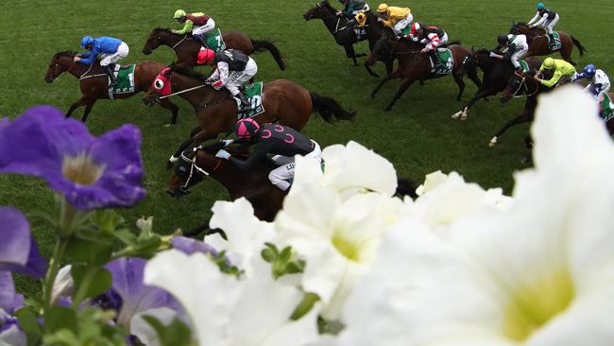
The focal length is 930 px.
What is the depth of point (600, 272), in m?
0.407
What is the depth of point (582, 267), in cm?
41.2
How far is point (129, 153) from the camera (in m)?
0.502
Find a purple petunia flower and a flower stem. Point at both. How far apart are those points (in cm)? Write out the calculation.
Purple petunia flower: at (135, 290), depth ≈ 56.0 cm
Flower stem: at (53, 271), depth ≈ 51.9 cm
Gap in the image plane ≈ 4.2 cm
Depth gap = 56.0 − 51.9 = 4.1 cm
Total distance = √(gap in the image plane² + depth gap²) = √(4.2² + 4.1²) = 5.9 cm
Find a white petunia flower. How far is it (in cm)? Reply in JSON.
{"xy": [239, 232], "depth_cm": 57.5}
